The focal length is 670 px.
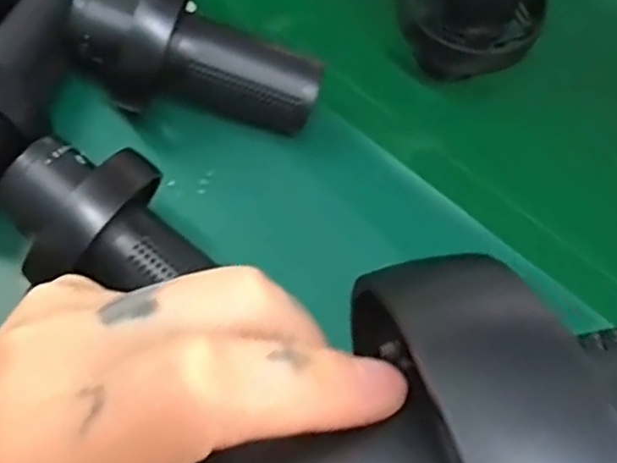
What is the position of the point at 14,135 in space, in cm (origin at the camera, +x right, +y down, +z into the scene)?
(-18.6, -6.1, 39.7)

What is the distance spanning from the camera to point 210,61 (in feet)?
1.426

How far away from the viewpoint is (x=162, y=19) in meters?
0.407

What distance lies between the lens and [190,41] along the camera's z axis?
43.1 centimetres

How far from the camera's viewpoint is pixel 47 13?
435mm

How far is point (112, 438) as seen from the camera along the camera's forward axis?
0.112m

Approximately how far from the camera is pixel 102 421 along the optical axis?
0.113 m

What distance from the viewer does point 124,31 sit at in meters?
0.405

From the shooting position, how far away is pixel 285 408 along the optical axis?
120mm

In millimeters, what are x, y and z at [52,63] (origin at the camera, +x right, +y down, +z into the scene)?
(-181, -118, 443)

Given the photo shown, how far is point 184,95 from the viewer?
474 mm
